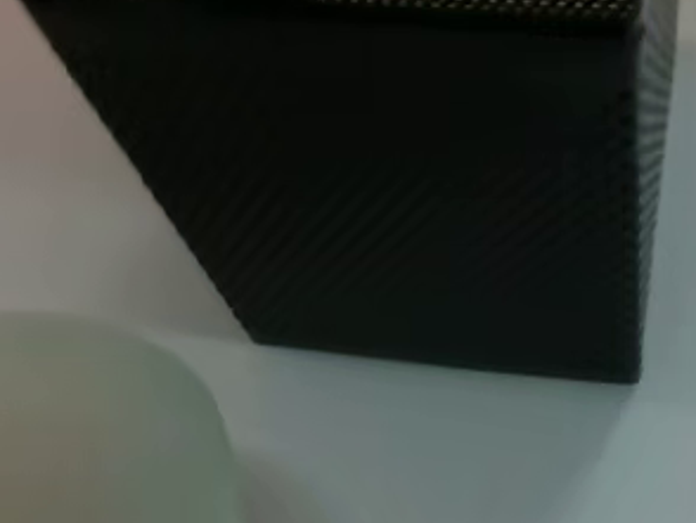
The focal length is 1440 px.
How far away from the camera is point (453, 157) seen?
0.18 m

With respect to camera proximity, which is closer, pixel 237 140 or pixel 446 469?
pixel 237 140

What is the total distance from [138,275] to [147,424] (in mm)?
66

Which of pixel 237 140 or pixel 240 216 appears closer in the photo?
pixel 237 140

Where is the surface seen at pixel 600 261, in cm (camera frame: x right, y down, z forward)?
(3.6, 0.0, 20.6)

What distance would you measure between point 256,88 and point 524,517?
10.0 centimetres

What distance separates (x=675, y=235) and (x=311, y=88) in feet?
0.35

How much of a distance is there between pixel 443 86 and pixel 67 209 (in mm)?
134

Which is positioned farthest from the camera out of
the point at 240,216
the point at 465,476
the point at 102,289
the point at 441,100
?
the point at 102,289

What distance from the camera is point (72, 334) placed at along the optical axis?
216 millimetres

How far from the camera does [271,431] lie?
258 mm

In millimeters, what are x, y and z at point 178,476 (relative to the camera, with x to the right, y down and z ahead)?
(-25, 32, 214)

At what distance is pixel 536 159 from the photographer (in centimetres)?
18.2

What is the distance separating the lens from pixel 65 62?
0.586 ft

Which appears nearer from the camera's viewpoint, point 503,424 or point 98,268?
point 503,424

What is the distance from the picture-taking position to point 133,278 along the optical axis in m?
0.28

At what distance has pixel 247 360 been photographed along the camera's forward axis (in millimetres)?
265

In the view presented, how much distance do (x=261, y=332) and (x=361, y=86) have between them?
9.2 cm

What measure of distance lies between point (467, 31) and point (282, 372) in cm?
11.5

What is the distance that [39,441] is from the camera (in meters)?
0.22

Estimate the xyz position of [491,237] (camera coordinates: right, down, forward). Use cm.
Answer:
(2.0, -0.3, 20.5)

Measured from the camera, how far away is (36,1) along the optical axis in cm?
17.0

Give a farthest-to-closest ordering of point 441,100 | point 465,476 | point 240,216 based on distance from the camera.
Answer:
point 465,476, point 240,216, point 441,100
